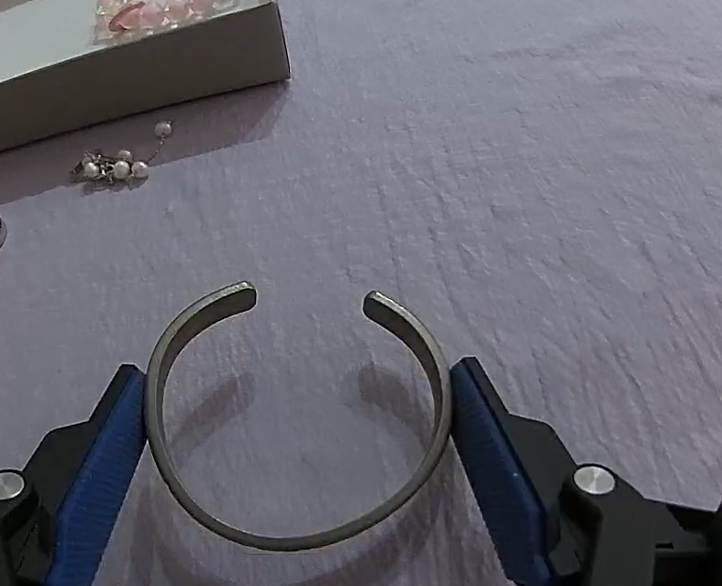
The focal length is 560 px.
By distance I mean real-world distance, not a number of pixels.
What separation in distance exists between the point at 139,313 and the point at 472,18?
7.52 inches

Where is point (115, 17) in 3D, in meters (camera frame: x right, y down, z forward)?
(-0.121, -0.136, 0.237)

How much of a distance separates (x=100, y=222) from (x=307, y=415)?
0.335 ft

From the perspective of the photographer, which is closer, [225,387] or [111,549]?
[111,549]

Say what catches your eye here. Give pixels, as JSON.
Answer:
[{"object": "grey open cuff bangle", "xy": [297, 421]}]

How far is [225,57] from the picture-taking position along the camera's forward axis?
0.196 meters

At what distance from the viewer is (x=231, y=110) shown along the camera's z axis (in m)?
0.205

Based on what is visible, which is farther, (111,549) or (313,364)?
(313,364)

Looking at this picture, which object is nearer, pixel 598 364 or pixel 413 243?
pixel 598 364

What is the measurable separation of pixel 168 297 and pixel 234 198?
1.63 inches

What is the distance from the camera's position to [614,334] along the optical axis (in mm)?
141

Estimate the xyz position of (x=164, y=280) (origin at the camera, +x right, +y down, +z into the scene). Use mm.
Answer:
(-59, -3, 162)

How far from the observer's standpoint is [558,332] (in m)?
0.143

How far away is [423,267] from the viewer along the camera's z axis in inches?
6.23

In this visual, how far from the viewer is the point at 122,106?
20.3 cm

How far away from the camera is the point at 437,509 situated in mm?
120

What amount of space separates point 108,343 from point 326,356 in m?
0.064

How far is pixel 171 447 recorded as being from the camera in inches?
5.22
